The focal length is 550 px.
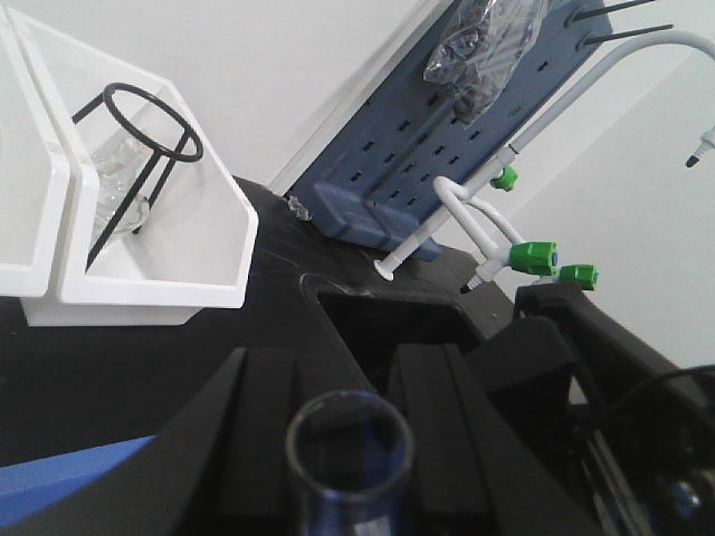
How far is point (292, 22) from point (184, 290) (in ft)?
1.350

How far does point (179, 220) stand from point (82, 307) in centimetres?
11.5

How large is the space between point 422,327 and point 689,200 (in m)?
0.728

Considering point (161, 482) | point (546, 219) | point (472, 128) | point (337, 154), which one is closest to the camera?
point (161, 482)

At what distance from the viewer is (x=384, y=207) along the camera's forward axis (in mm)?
1023

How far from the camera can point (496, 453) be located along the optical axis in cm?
8.1

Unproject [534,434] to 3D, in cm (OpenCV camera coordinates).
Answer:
(7.1, 7.0, 20.5)

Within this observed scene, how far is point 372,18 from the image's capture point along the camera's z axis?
0.721m

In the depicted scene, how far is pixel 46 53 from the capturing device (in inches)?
16.77

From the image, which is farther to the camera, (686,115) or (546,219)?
(546,219)

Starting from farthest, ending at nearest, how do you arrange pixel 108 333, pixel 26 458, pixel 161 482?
pixel 108 333 > pixel 26 458 > pixel 161 482

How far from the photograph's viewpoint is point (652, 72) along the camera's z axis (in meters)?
1.287

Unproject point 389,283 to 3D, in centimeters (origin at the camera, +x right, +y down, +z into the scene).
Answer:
(7.9, 6.2, 91.4)

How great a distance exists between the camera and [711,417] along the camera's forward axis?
0.527ft

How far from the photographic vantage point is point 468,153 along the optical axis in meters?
1.055

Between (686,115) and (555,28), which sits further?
(686,115)

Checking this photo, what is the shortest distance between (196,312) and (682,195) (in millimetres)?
1232

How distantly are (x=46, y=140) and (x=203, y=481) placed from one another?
315 millimetres

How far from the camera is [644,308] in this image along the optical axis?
1.306 metres

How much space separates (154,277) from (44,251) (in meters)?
0.140

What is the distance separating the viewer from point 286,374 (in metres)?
0.104

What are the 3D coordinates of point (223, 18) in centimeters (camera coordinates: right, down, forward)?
(-13.1, -25.3, 61.7)

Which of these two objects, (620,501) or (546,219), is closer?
(620,501)
